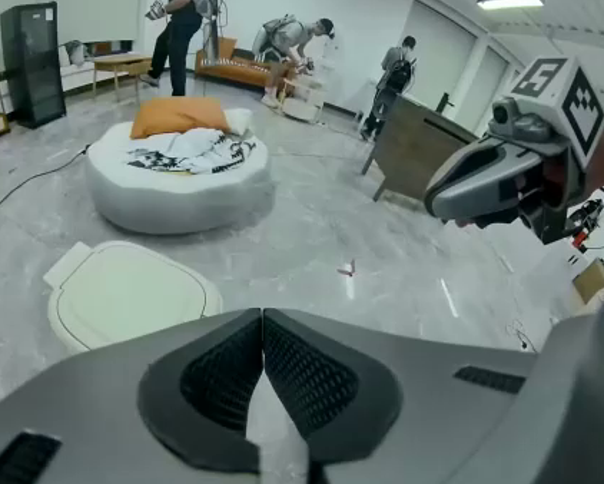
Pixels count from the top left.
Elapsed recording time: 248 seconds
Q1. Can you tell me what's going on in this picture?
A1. A gripper's camera looks out over a room with a shiny grey floor, where a round white bed holds a pillow and crumpled fabric, another gripper is at the right, and several people stand in the background.

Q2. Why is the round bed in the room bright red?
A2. The round bed is actually white, not red.

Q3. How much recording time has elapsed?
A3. The elapsed recording time is 248 seconds.

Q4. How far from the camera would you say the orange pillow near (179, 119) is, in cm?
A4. As far as I can tell, the orange pillow near (179, 119) is 90 cm from the camera.

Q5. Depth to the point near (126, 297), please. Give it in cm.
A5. The distance from the camera to the point near (126, 297) is 28 cm.

